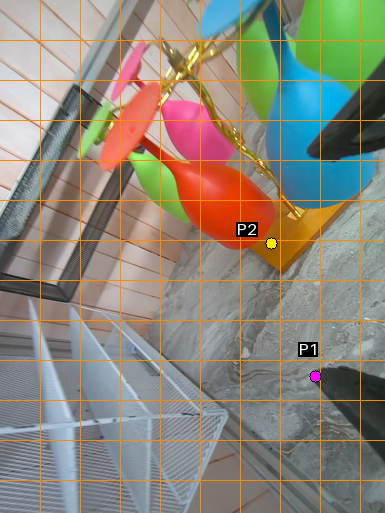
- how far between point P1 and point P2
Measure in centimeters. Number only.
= 36.9
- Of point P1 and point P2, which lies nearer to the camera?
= point P1
